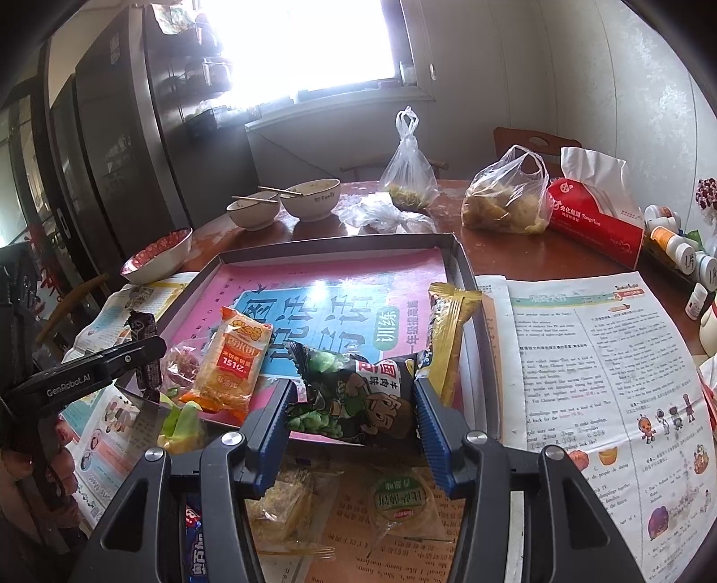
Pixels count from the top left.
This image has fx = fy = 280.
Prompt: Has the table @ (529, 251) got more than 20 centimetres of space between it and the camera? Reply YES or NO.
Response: YES

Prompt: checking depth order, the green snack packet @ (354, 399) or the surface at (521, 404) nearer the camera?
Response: the green snack packet @ (354, 399)

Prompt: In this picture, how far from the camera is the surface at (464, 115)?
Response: 92.2 centimetres

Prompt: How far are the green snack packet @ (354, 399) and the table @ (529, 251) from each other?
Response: 32.6 centimetres

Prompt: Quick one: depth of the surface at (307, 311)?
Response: 25.7 centimetres

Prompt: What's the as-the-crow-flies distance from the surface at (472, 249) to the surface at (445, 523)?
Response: 30.7 centimetres

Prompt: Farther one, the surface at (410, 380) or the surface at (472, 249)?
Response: the surface at (472, 249)

